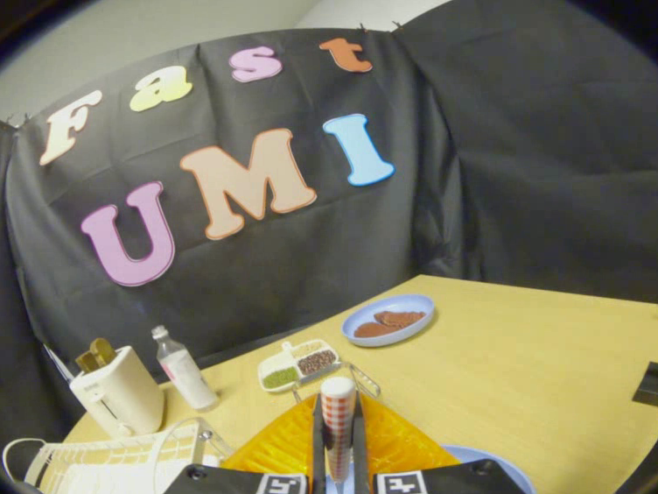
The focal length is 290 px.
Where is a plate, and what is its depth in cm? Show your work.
Position in the image: (402, 302)
Edge pixels: (342, 332), (434, 309)
Span in the image = √((434 - 342)² + (332 - 309)²) = 95 px
Real span ≈ 20.8 cm
Depth = focal length · real span / span in the image = 290 · 20.8 / 95 = 63.5 cm
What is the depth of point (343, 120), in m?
0.857
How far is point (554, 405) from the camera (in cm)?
22.0
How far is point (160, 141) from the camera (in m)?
0.643
